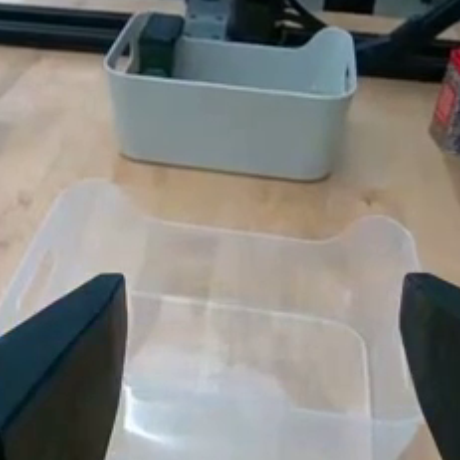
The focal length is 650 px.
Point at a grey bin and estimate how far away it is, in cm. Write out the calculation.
Location: (245, 112)
Edges: (110, 87), (346, 106)
Apparent span = sqrt((346 - 110)^2 + (106 - 87)^2) = 237 px
True span: about 17.7 cm
Distance = focal length * true span / apparent span = 650 * 17.7 / 237 = 48.5 cm
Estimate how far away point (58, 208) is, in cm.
35.4
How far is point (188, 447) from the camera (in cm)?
33.0
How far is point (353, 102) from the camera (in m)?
0.64
